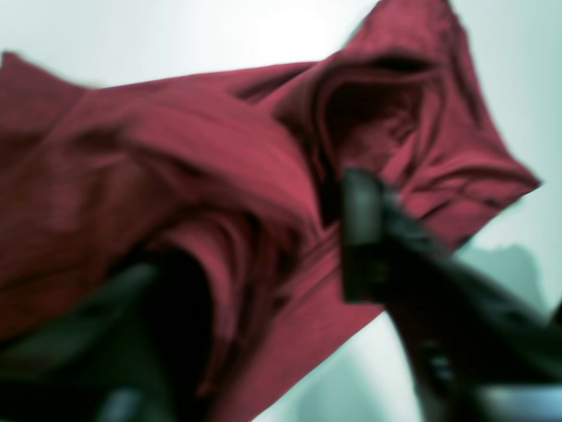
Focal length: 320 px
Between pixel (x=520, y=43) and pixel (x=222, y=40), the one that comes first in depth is pixel (x=222, y=40).
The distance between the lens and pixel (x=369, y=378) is 20.2 cm.
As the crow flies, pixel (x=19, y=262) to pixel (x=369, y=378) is 19.4 cm.
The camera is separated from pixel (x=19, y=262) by 12.3 cm.
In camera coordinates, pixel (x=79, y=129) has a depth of 13.8 cm.
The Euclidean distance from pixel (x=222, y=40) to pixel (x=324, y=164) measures 9.5 cm.
